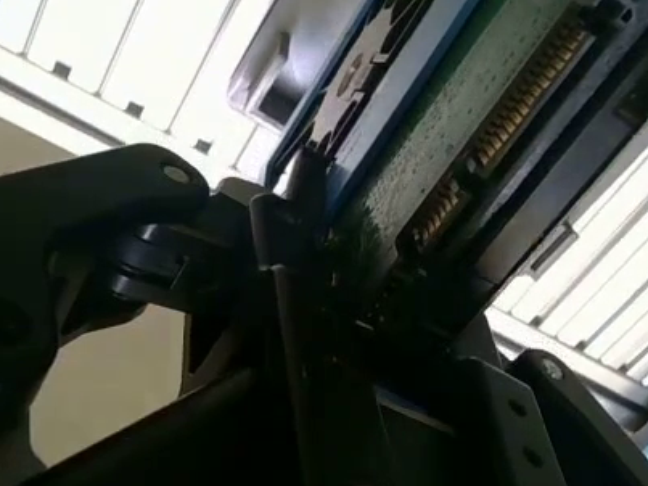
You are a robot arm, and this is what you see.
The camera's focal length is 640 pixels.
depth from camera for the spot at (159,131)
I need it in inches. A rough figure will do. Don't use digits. Fourteen inches
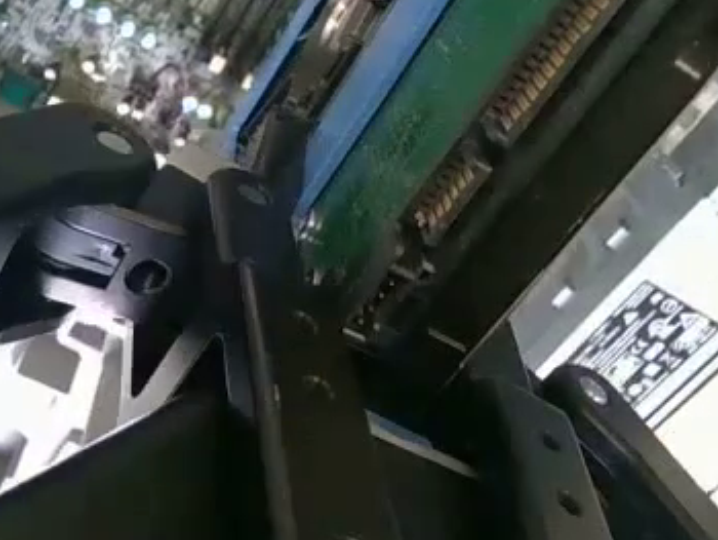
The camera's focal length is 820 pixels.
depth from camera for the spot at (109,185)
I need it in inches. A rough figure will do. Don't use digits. Four inches
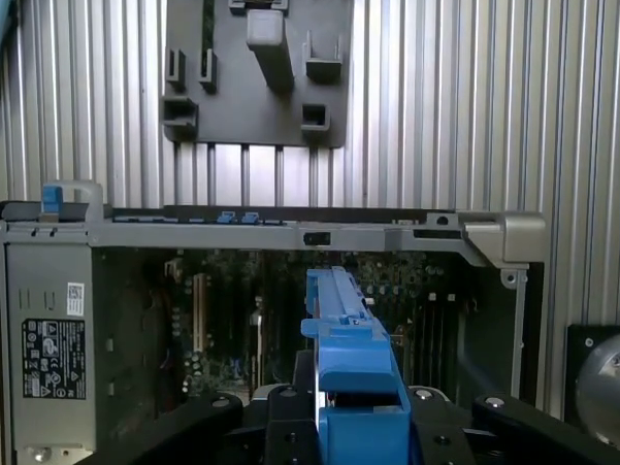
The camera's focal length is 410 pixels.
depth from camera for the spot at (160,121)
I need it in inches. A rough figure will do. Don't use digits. Eighteen inches
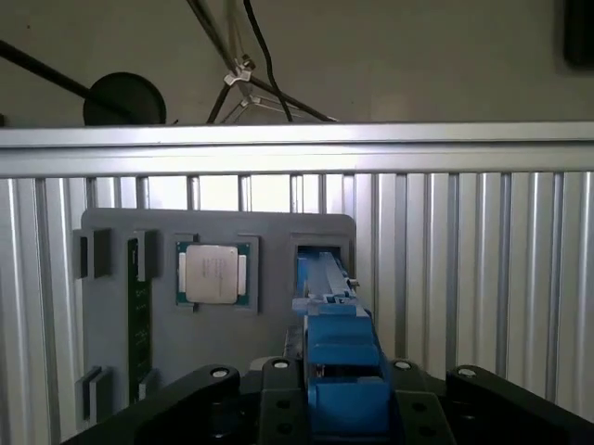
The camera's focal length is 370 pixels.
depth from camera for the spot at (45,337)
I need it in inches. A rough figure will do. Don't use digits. Eleven inches
